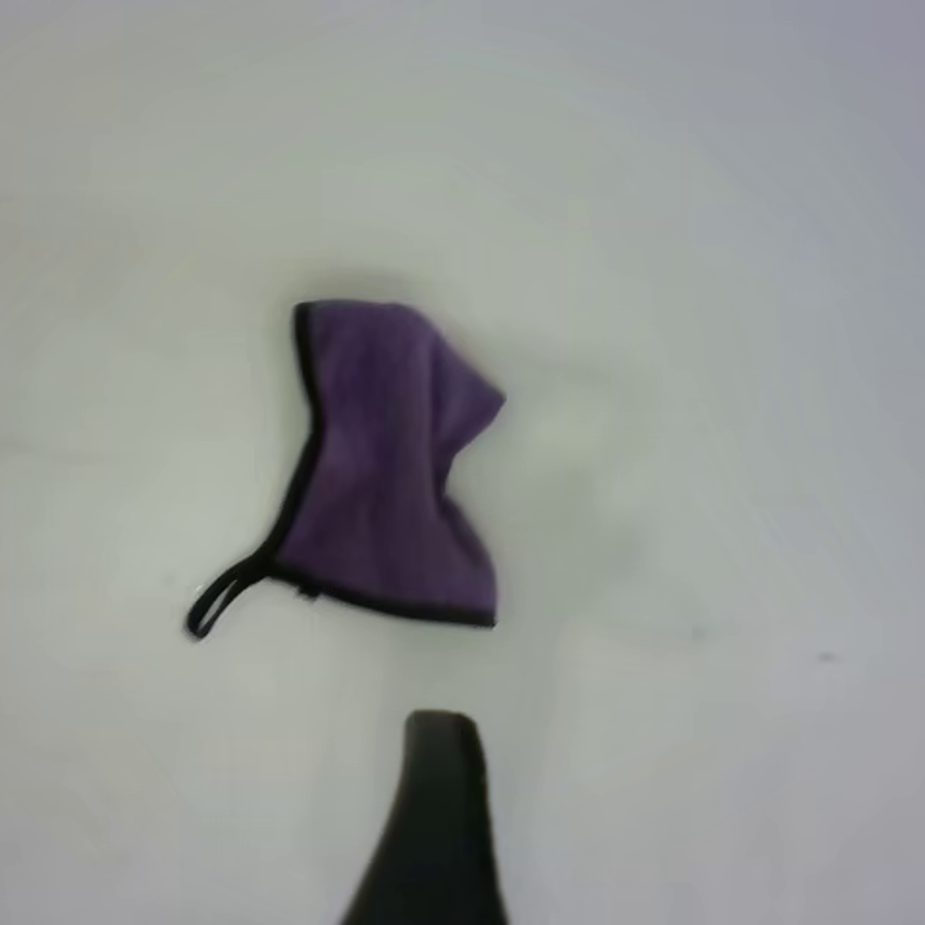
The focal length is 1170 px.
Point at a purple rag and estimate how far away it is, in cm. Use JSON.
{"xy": [370, 534], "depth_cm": 50.0}
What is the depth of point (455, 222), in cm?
51.0
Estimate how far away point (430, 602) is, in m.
0.504
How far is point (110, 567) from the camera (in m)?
0.510
